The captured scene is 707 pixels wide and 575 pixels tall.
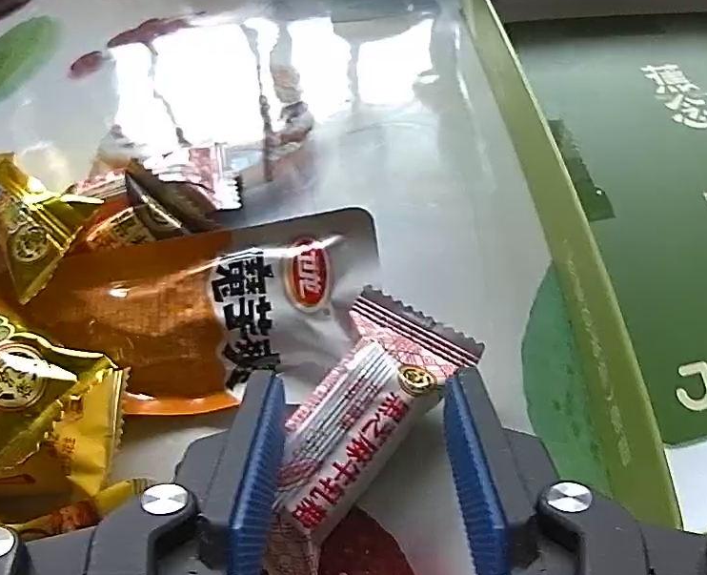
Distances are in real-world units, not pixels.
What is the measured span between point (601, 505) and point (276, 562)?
0.075 meters

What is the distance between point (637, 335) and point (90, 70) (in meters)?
0.279

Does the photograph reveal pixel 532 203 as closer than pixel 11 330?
No

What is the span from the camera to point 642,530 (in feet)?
0.249

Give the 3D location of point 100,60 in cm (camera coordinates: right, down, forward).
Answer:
(-13.5, -11.8, 27.4)

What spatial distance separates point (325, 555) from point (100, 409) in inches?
2.75

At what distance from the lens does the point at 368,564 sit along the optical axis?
0.409 feet

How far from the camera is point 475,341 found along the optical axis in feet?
0.502

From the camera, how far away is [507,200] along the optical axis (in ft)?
0.585

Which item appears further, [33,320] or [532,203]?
[532,203]

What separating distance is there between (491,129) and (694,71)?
95 mm

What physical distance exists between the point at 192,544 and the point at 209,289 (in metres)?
0.092

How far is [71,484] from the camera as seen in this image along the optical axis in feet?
0.425

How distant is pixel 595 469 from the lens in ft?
0.418

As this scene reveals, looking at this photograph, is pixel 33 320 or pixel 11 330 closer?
pixel 11 330

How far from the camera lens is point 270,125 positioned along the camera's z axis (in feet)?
0.713

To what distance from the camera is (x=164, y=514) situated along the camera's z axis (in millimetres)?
77

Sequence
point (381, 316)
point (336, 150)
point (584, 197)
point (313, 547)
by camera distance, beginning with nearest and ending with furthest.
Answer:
1. point (313, 547)
2. point (381, 316)
3. point (584, 197)
4. point (336, 150)

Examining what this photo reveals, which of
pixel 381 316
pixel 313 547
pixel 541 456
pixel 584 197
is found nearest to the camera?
pixel 541 456

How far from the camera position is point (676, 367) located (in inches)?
5.32

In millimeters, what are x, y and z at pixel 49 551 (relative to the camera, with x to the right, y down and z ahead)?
(-45, 41, 73)

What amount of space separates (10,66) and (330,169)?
0.790 feet

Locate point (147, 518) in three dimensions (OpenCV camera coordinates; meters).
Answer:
(-0.029, 0.034, 0.076)
